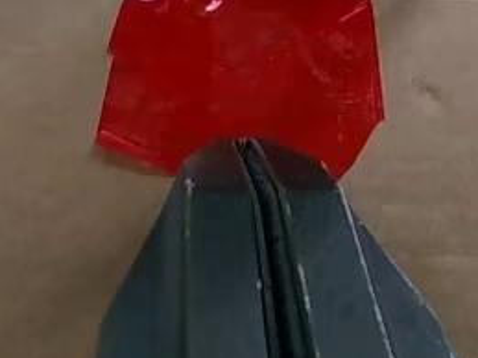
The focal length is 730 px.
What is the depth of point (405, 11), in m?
0.125
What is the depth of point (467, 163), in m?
0.106
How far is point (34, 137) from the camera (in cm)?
11.2
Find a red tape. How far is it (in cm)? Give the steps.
Pixel: (213, 61)
Endpoints: (110, 76), (381, 88)
Size in the image = √((381 - 110)² + (88 - 76)²) = 271 px
True size ≈ 4.3 cm
Distance from the camera = focal length · true size / size in the image = 730 · 4.3 / 271 = 11.6 cm
